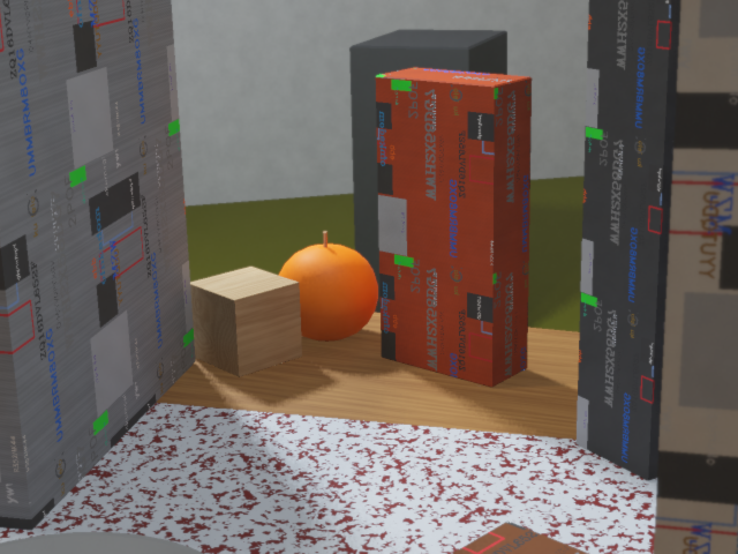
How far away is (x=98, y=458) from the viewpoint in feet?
2.104

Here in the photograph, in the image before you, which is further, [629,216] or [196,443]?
[196,443]

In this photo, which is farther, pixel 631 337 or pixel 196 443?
pixel 196 443

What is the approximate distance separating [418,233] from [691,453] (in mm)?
496

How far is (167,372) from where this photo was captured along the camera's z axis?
0.732 m

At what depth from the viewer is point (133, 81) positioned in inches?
26.14

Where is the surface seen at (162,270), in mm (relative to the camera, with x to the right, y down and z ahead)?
(-119, -4, 716)

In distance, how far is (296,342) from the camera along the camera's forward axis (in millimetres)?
778

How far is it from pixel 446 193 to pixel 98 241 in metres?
0.203

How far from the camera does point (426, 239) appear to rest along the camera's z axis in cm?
73.3

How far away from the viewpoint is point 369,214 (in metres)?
2.528

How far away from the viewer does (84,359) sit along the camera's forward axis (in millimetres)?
620

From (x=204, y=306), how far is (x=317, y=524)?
0.226 metres

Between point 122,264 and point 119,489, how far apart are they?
122 millimetres

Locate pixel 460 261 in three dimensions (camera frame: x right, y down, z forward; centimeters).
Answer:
(5.3, -0.9, 72.1)

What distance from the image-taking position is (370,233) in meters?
2.539
